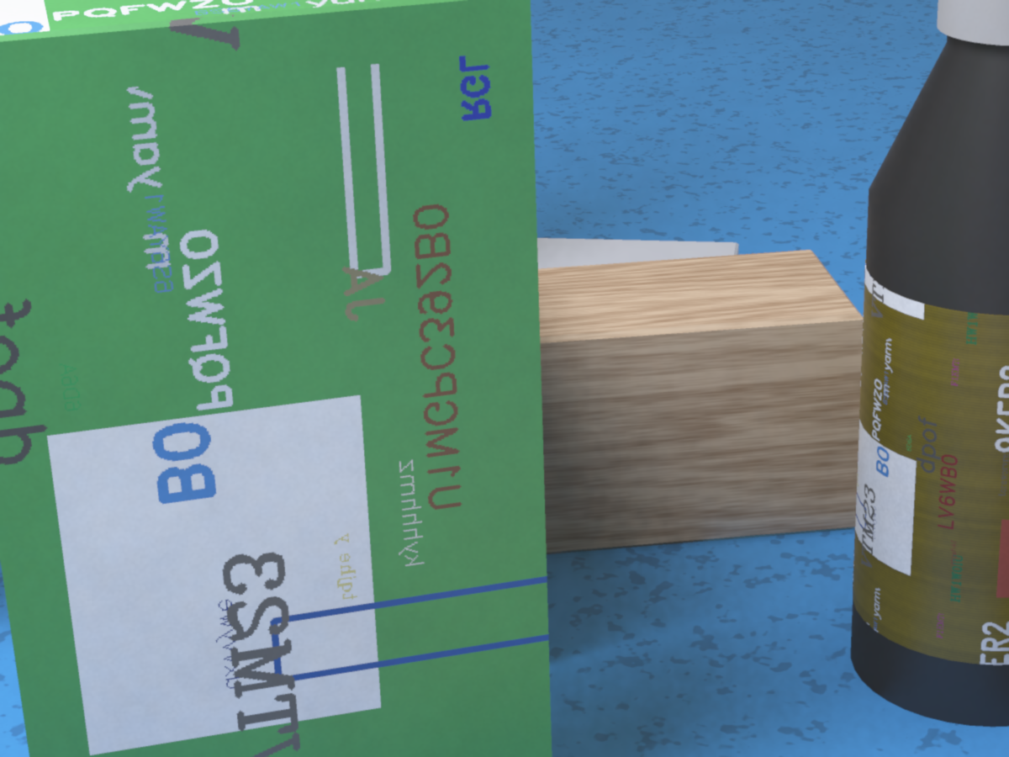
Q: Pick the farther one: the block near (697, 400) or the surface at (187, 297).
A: The block near (697, 400).
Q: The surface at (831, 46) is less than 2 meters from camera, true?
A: Yes.
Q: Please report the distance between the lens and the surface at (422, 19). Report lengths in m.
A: 0.311 meters.
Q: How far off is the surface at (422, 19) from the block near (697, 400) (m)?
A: 0.192 meters.
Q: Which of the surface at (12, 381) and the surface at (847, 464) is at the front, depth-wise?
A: The surface at (12, 381).
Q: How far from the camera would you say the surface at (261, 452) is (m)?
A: 0.332 meters.
